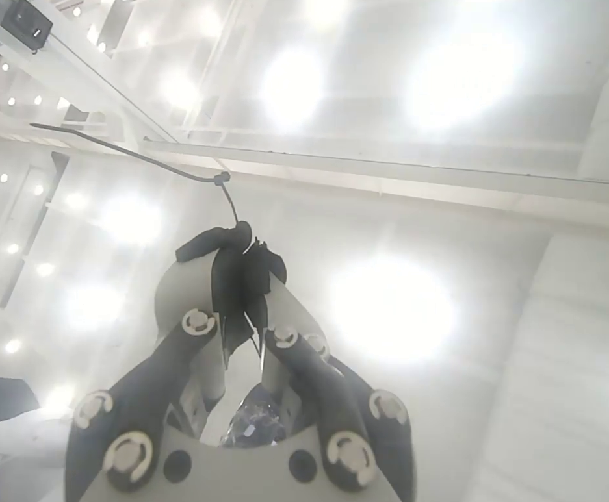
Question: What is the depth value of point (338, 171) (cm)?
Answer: 540.0 cm

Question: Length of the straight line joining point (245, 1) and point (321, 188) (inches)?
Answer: 222.3 in

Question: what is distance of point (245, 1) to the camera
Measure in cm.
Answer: 749.1 cm

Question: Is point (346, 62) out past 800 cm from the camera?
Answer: no

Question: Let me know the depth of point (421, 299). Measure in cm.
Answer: 519.6 cm

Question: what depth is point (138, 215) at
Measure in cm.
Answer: 701.1 cm

